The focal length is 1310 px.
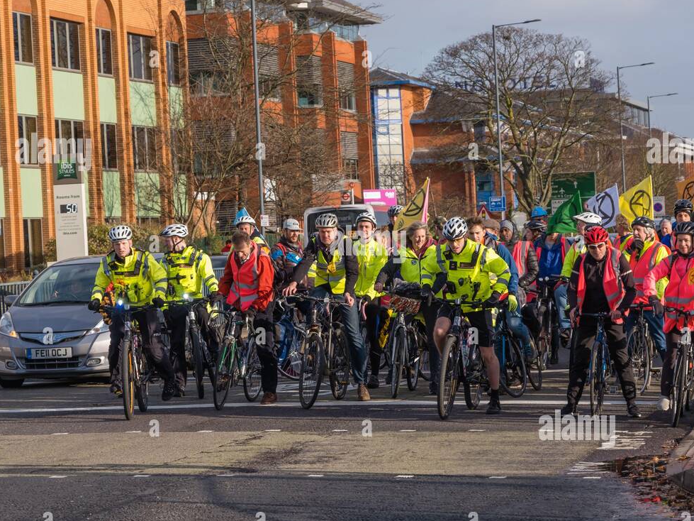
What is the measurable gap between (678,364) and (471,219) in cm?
417

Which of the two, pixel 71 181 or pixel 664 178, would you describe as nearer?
pixel 71 181

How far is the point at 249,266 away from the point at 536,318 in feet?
12.1

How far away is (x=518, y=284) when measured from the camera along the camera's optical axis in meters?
16.0

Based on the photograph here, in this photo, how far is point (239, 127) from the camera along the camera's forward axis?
4472 centimetres

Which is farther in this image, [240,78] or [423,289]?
[240,78]

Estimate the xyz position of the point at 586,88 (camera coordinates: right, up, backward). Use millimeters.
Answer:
(11083, 7951, -60470)

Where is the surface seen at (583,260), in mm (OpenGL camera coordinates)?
(2218, -3, -12264)

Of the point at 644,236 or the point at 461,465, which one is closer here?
the point at 461,465

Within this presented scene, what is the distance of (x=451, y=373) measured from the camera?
41.2ft

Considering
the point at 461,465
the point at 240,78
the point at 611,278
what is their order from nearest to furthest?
the point at 461,465
the point at 611,278
the point at 240,78

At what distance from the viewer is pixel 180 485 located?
8977 millimetres

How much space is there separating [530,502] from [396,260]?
1104 centimetres

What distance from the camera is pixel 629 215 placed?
23.3m

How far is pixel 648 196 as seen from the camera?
2230 cm

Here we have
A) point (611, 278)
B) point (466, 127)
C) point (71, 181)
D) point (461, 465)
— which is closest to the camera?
point (461, 465)

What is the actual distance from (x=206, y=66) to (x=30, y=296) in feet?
129

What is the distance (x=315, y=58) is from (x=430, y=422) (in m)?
44.9

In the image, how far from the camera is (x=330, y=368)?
14.1m

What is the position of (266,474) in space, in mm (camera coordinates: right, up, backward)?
(-578, -1543, -9436)

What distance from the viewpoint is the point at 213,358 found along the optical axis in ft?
48.7

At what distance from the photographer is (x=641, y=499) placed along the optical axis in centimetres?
823

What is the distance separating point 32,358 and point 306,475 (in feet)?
27.5
